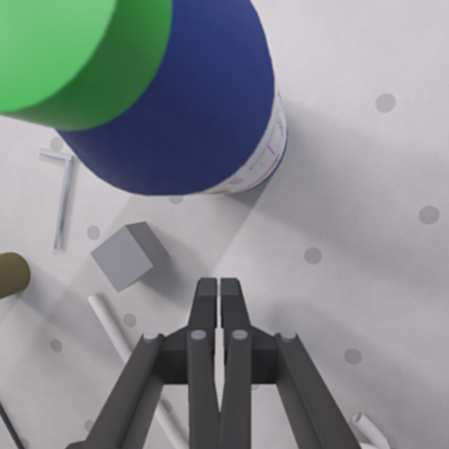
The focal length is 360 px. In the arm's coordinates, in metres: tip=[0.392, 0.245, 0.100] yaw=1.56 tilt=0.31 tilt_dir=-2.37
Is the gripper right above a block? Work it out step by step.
Block: pixel (130, 254)
Where the gripper would land: (228, 281)
Error right in the image ≈ -0.041 m
Error up in the image ≈ 0.017 m
Image right, in the arm's axes = (cos(yaw), sin(yaw)) = (cos(1.56), sin(1.56)) = (0.011, 1.000)
Image up, in the arm's axes = (-sin(yaw), cos(yaw)) = (-1.000, 0.011)
Move = error right · image right + error up · image up = -0.041 · (0.011, 1.000) + 0.017 · (-1.000, 0.011) = (-0.017, -0.041) m
Target = tip + move = (0.392, 0.245) + (-0.017, -0.041) = (0.375, 0.204) m
Distance to move = √((-0.017)² + (-0.041)²) = 0.044 m
Lined up (within 0.02 m)? 0.044 ≥ 0.02, so no
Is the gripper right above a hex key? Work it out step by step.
Hex key: pixel (64, 190)
Where the gripper would land: (228, 281)
Error right in the image ≈ -0.088 m
Error up in the image ≈ 0.046 m
Image right, in the arm's axes = (cos(yaw), sin(yaw)) = (cos(1.56), sin(1.56)) = (0.011, 1.000)
Image up, in the arm's axes = (-sin(yaw), cos(yaw)) = (-1.000, 0.011)
Move = error right · image right + error up · image up = -0.088 · (0.011, 1.000) + 0.046 · (-1.000, 0.011) = (-0.047, -0.087) m
Target = tip + move = (0.392, 0.245) + (-0.047, -0.087) = (0.345, 0.158) m
Distance to move = √((-0.047)² + (-0.087)²) = 0.099 m
Lined up (within 0.02 m)? 0.099 ≥ 0.02, so no
